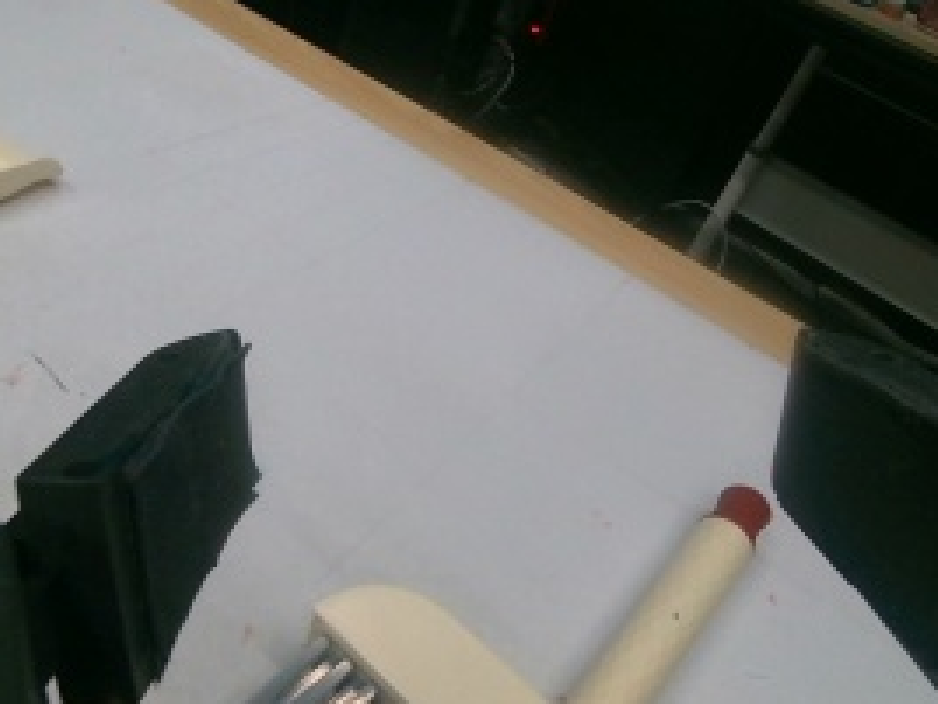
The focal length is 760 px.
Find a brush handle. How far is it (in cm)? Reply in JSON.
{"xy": [621, 684], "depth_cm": 23.3}
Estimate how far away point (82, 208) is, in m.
0.362
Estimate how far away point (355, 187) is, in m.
0.446
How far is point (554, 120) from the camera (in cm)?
203.7
